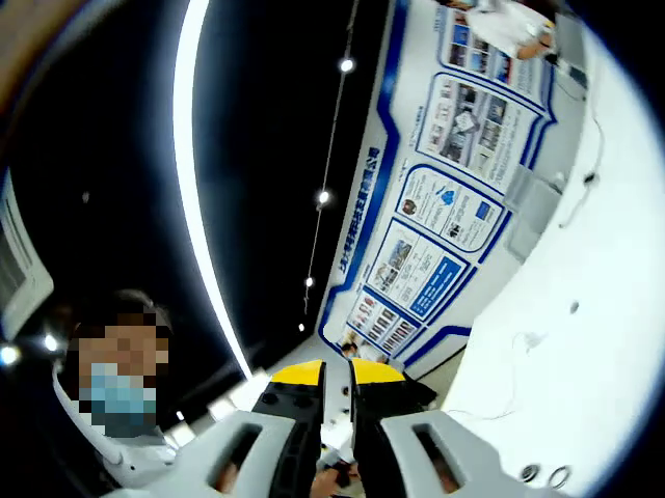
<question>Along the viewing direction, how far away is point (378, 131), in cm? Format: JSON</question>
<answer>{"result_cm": 212}</answer>
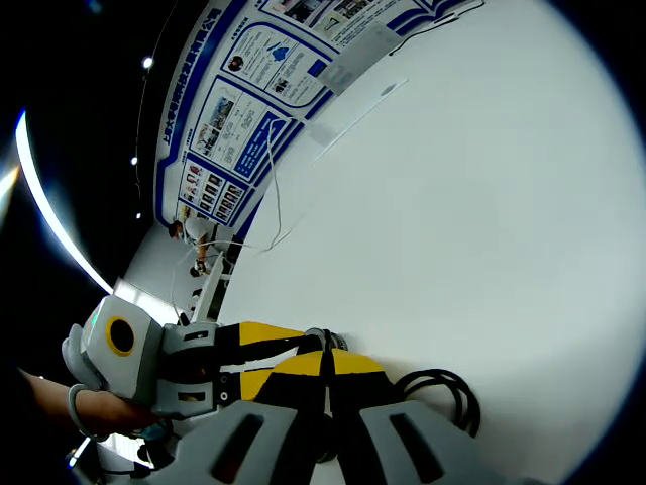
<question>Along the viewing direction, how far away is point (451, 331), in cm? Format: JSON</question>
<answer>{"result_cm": 9}</answer>
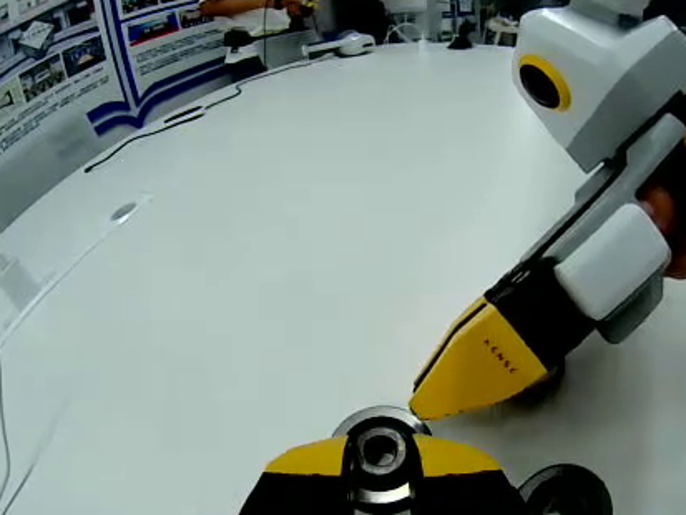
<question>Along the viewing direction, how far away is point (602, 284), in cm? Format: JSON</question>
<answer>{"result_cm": 8}</answer>
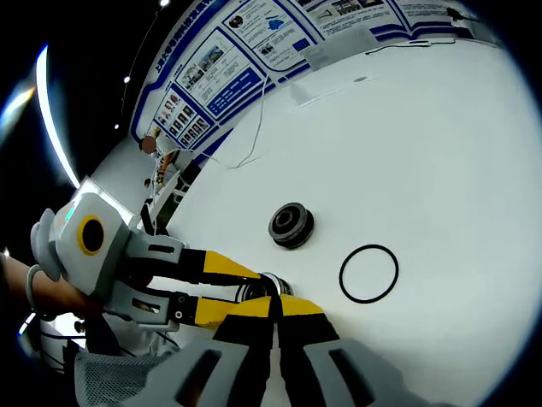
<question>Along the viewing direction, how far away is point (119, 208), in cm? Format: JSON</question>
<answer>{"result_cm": 324}</answer>
